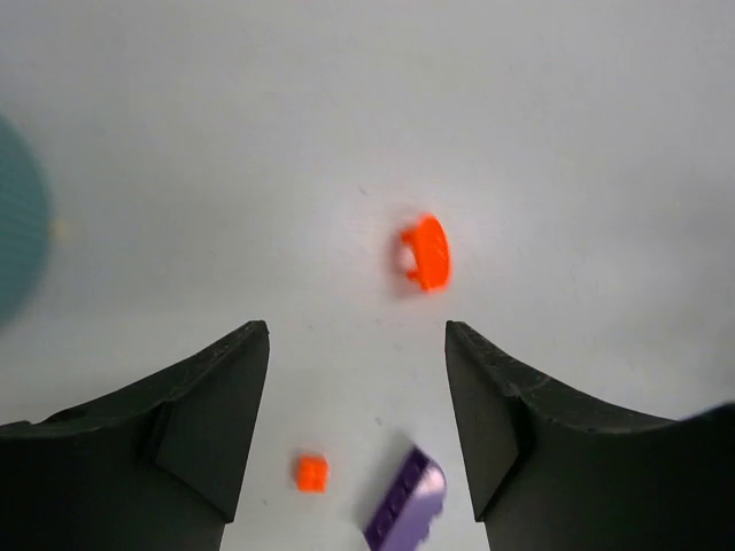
Sweeping your gaze down the frame from its upper edge, which would you notice first, the purple lego at x=409, y=507 or the orange lego at x=425, y=238?
=> the orange lego
If paint floods the photo upward from the bottom, does the orange lego at x=425, y=238 stay clear of it longer than the purple lego at x=409, y=507?
=> yes
